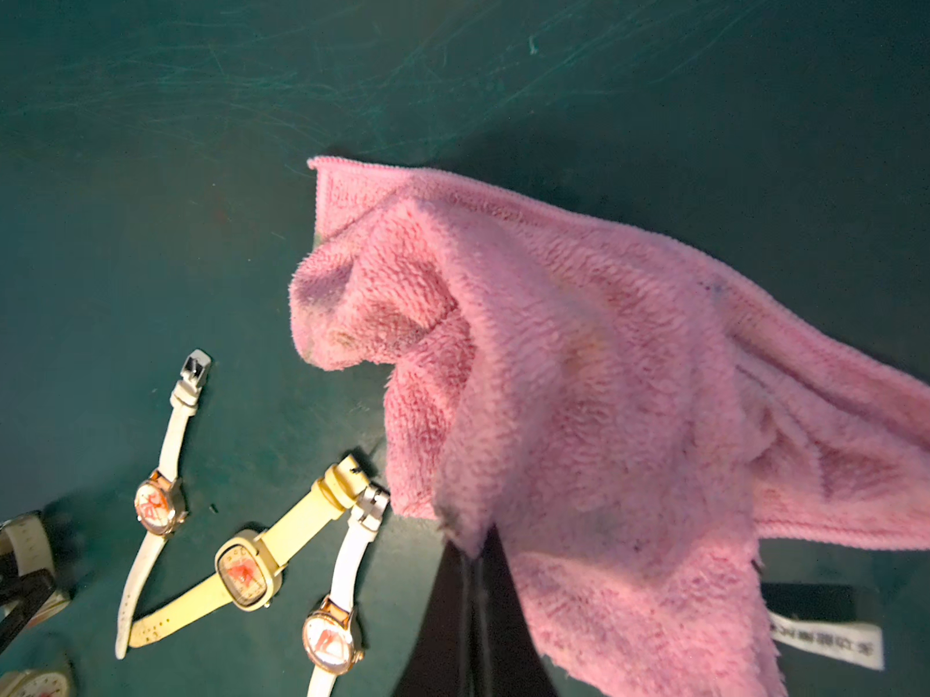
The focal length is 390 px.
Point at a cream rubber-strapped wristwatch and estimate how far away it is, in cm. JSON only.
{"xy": [160, 502], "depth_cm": 21.0}
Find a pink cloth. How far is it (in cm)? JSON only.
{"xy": [722, 439], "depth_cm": 11.2}
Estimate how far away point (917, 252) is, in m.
0.110
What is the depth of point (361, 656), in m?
0.185
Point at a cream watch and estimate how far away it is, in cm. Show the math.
Location: (253, 557)
Opposite edges: (230, 539), (276, 591)
Span in pixels = sqrt((276 - 230)^2 + (591 - 539)^2) = 69 px
Actual span ≈ 3.3 cm
Distance = focal length * actual span / span in pixels = 390 * 3.3 / 69 = 18.7 cm
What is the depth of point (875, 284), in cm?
11.4
